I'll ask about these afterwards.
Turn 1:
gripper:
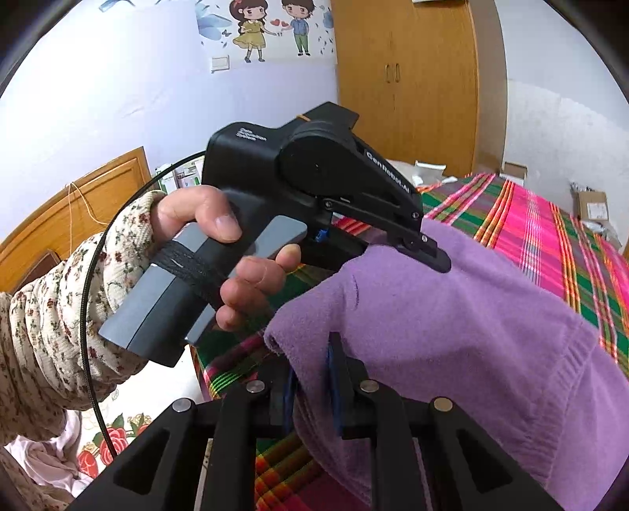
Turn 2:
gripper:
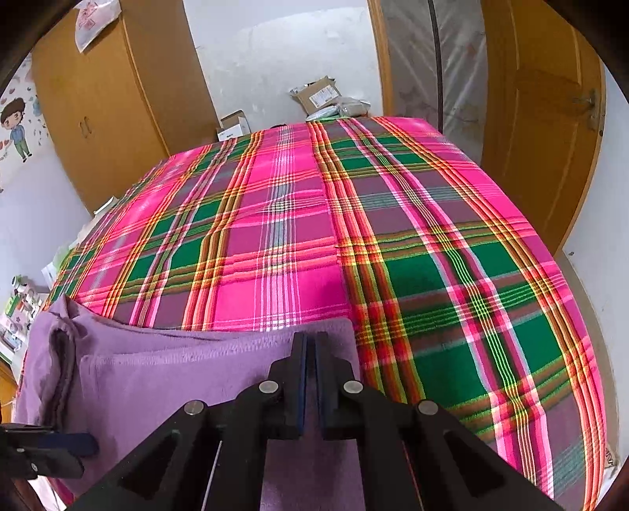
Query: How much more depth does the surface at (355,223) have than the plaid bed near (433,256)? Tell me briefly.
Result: by 3.9 cm
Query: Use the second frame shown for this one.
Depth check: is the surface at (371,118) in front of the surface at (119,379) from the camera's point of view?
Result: No.
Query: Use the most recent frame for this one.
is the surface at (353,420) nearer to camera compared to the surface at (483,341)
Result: Yes.
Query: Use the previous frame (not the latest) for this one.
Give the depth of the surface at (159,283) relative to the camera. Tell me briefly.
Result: Its depth is about 9.3 cm.
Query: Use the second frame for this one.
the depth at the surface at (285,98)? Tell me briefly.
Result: Depth: 106.0 cm.
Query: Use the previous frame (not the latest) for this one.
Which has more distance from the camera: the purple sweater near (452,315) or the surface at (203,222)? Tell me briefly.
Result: The purple sweater near (452,315), I'd say.
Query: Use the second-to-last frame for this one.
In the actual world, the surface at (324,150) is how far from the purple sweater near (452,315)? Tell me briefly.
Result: Roughly 12.1 cm in a straight line.
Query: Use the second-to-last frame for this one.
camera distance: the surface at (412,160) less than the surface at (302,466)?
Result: No.
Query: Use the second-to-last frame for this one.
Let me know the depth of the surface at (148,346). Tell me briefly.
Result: The camera is 8.4 cm from the surface at (148,346).
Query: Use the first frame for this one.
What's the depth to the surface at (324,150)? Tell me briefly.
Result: I'd estimate 10.5 cm.
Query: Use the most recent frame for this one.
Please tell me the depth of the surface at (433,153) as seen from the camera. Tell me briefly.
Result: The surface at (433,153) sits about 28.7 cm away.
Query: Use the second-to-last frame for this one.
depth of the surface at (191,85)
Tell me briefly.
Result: 70.8 cm.
